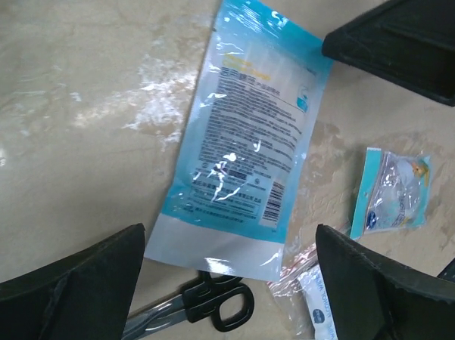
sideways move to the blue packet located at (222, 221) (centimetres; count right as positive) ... -0.6
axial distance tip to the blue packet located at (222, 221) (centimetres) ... 2.4
